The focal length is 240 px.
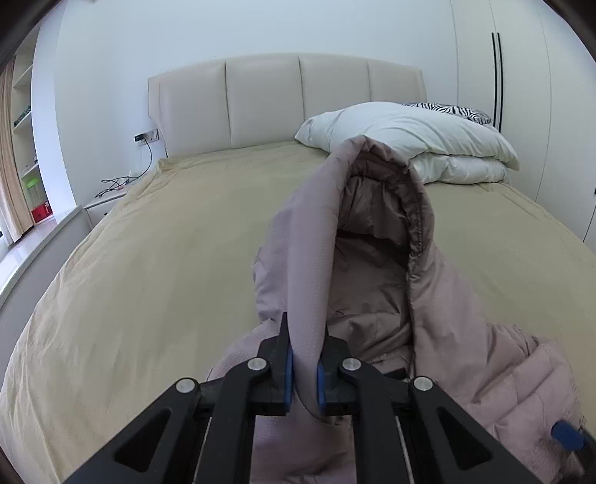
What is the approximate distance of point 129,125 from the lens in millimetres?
1257

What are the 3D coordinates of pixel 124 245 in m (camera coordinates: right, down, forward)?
(-0.429, 0.002, 0.468)

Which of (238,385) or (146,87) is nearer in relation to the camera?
(238,385)

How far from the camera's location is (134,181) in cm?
128.7

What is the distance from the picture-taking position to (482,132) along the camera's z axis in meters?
0.65

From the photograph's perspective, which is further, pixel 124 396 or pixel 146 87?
pixel 146 87

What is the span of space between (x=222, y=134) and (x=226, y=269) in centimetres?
126.3

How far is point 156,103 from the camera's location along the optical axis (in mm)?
1191

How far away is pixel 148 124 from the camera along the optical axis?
1298 mm

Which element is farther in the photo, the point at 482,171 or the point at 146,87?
the point at 146,87

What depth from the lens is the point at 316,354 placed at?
8.4 cm

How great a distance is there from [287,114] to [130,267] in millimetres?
1297

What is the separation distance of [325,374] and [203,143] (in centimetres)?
157.7

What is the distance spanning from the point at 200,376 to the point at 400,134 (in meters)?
0.74

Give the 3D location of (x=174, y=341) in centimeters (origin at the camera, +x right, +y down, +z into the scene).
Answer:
(-16.1, 12.5, 25.4)

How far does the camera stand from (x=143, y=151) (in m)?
1.38

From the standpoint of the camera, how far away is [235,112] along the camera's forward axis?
1.29 meters
